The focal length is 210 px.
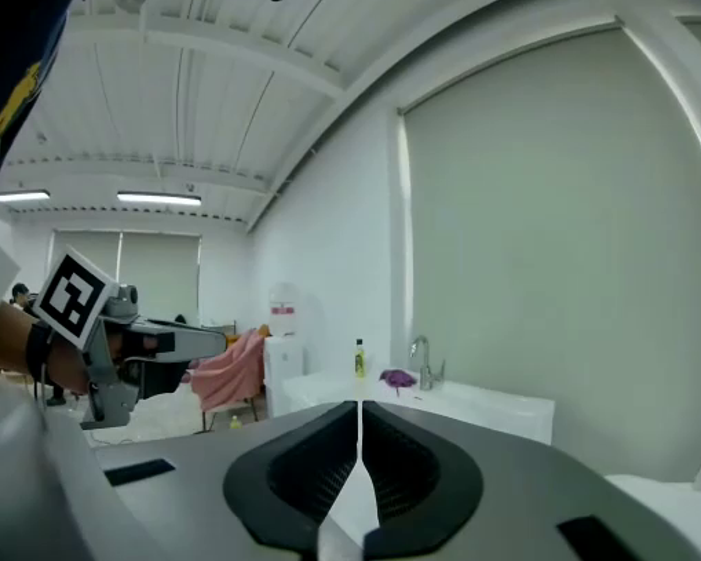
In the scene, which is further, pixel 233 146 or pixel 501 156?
pixel 233 146

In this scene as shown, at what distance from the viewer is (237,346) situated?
186.6cm

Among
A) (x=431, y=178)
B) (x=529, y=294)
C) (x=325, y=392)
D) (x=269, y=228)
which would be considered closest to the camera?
(x=529, y=294)

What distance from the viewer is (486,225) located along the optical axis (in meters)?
0.816

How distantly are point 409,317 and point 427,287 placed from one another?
0.199 meters

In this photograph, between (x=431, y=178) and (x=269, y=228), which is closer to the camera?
(x=431, y=178)

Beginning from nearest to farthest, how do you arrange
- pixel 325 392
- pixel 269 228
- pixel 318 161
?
pixel 325 392 → pixel 318 161 → pixel 269 228

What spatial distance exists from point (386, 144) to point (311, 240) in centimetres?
96.4

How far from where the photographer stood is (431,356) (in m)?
0.986

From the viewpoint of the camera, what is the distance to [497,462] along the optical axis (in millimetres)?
42

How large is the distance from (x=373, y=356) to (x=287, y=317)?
33.57 inches

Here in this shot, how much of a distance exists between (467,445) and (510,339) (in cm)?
90.5

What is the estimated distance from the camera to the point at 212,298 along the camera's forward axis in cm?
335.3

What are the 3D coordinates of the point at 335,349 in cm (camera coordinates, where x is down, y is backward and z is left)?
(48.1, -141.2, 11.1)

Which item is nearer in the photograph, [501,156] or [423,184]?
[501,156]

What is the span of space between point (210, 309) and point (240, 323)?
586mm

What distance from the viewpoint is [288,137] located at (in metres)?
1.835

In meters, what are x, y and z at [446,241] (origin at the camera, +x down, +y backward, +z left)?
(-0.199, -0.974, -0.478)

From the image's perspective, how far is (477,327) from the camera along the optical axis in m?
0.818

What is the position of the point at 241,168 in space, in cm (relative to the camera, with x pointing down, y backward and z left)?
(-135.3, -226.3, 132.0)

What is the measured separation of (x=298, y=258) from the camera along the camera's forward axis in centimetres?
198.0

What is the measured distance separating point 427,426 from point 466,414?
76.9 cm

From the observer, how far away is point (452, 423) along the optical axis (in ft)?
0.237
